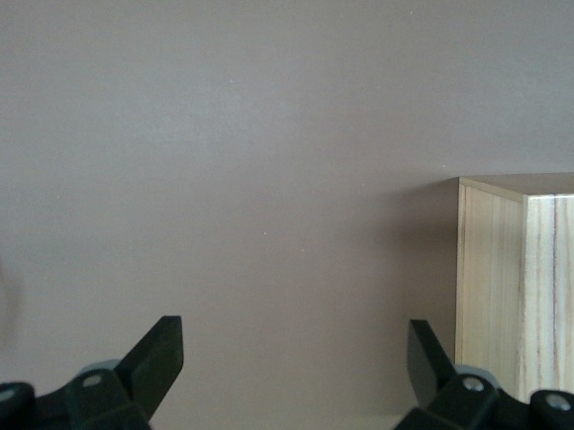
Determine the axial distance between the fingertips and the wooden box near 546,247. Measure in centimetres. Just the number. 23.4
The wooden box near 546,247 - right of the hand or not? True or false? True.
